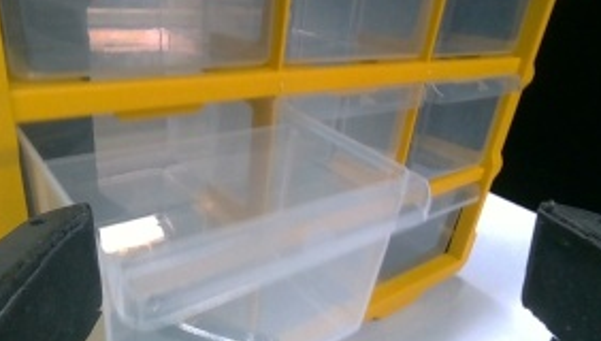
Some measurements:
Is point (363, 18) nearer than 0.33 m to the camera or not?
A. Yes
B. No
A.
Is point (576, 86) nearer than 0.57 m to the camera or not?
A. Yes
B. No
B.
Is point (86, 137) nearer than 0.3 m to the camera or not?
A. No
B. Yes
B.
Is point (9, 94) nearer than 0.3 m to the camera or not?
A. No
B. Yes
B.
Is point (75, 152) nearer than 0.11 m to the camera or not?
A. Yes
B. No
B.
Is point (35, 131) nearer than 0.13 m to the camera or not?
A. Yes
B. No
B.
